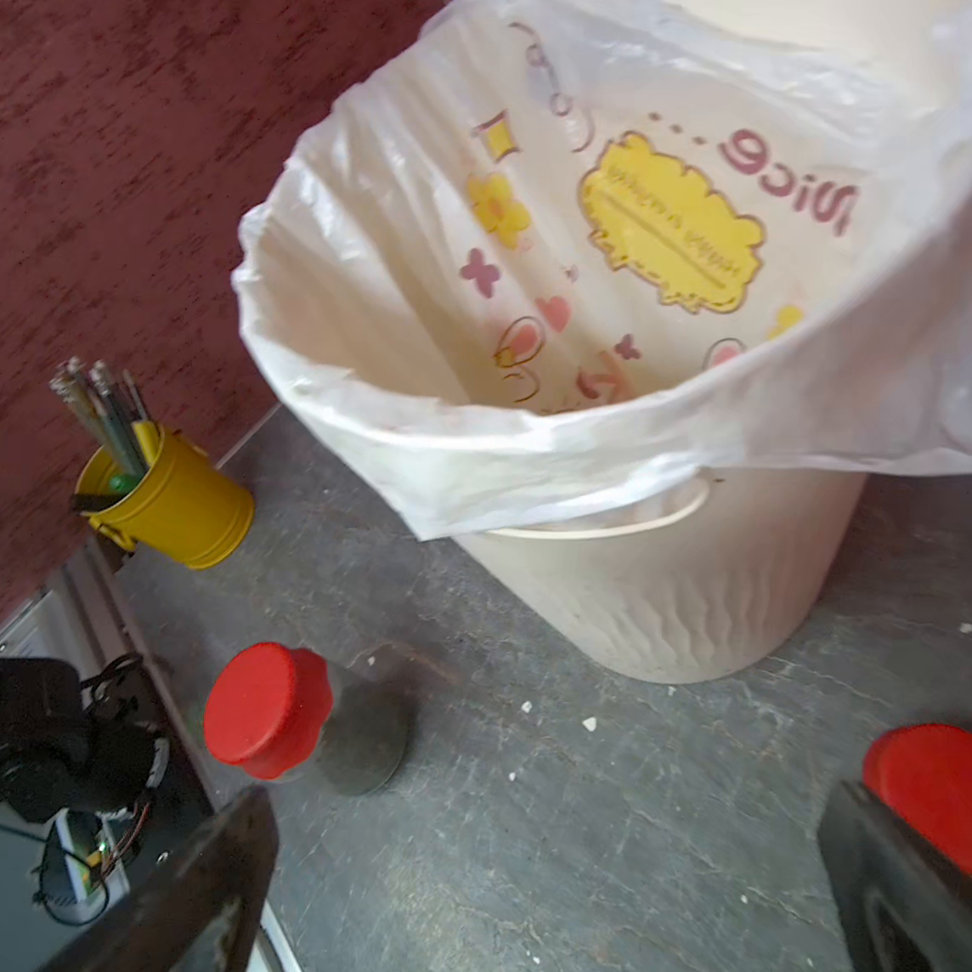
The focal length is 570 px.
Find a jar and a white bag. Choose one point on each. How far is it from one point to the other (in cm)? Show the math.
Jar: pixel (294, 720), depth ≈ 32.2 cm
White bag: pixel (629, 249), depth ≈ 32.9 cm
Gap across the image ≈ 31.4 cm
Depth gap = 32.9 - 32.2 = 0.7 cm
Total distance = sqrt(gap across the image^2 + depth gap^2) = sqrt(31.4^2 + 0.7^2) = 31.4 cm
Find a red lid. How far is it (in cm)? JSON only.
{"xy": [940, 777], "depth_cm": 29.6}
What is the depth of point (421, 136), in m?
0.281
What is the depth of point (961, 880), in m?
0.075
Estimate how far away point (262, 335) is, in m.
0.191
